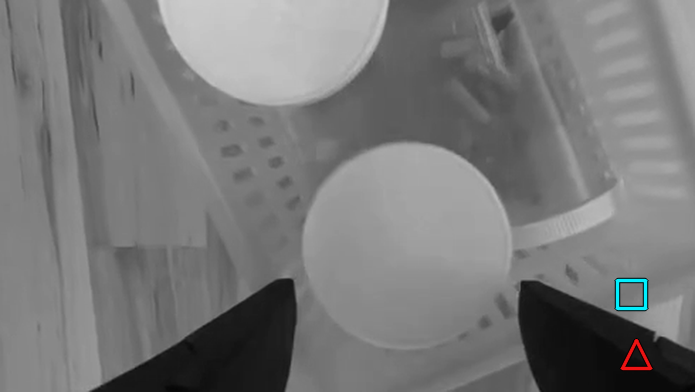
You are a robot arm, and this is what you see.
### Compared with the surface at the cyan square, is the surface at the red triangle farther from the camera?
no

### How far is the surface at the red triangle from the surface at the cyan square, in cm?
5.4 cm

